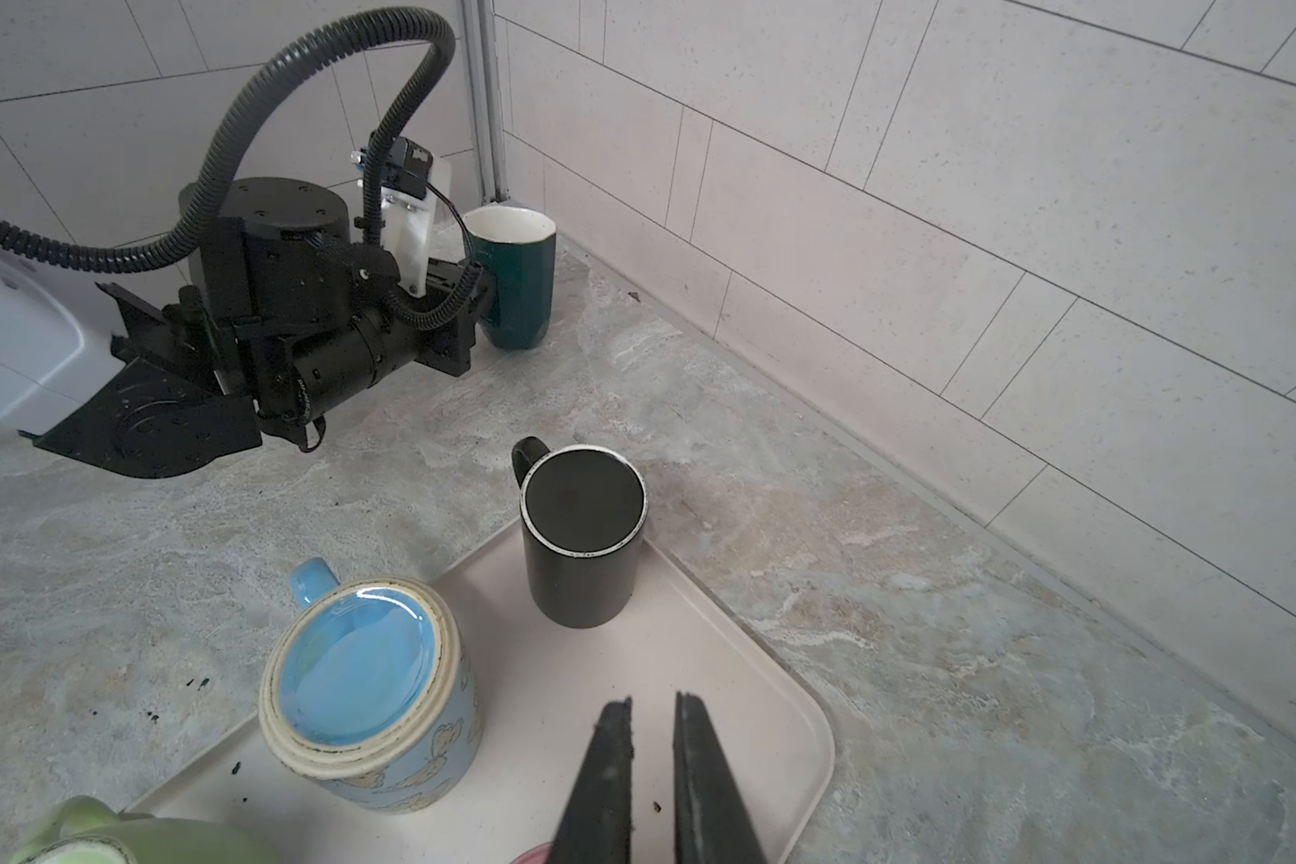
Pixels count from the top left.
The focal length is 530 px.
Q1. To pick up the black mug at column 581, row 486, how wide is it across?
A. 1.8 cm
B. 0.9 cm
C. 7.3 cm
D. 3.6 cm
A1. C

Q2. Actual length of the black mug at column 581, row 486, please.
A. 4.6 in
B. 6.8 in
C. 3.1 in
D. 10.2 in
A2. A

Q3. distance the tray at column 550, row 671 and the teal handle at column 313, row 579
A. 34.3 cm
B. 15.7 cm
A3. B

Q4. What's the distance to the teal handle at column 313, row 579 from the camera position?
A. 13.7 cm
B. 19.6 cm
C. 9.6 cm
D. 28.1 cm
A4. D

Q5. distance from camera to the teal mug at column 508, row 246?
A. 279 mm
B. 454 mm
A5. B

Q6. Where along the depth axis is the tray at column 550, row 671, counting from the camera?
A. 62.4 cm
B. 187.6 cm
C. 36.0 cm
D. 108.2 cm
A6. C

